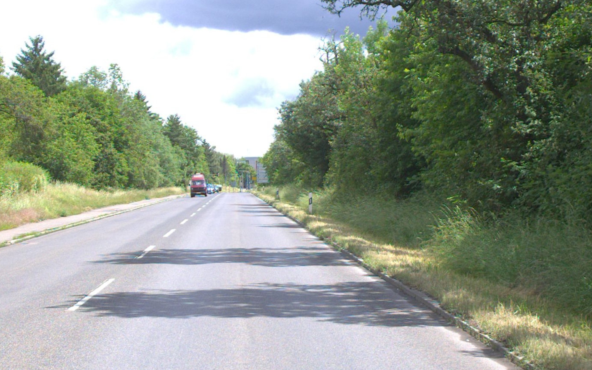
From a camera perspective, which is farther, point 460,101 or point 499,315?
point 460,101

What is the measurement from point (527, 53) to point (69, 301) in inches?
578

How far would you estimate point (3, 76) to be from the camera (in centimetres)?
6084

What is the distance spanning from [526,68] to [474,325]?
1530 cm

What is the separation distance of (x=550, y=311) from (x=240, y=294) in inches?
179

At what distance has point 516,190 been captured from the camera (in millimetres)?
30056

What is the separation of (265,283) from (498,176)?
35.5 feet

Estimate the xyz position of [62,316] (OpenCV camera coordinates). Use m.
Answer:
(-2.67, 1.49, 16.75)

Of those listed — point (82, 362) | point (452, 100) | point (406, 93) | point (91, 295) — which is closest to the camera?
point (82, 362)

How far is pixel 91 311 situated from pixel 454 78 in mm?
32583

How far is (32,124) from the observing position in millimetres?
61170

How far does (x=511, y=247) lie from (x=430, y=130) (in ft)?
60.5

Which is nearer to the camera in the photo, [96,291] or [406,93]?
[96,291]

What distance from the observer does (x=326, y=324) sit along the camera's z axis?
51.9 feet

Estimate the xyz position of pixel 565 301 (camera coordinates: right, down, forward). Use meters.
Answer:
(3.25, 1.40, 17.82)

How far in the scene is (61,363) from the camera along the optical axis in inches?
483

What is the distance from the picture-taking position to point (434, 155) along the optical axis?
167 feet

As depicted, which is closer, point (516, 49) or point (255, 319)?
point (255, 319)

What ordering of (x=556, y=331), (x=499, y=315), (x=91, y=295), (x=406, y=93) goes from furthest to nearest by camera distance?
(x=406, y=93)
(x=91, y=295)
(x=499, y=315)
(x=556, y=331)

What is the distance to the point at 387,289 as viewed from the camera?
20842 mm

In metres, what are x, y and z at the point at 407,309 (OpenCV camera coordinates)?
(1.34, 1.49, 17.76)

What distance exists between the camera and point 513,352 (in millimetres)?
13069

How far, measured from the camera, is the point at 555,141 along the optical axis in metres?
30.0
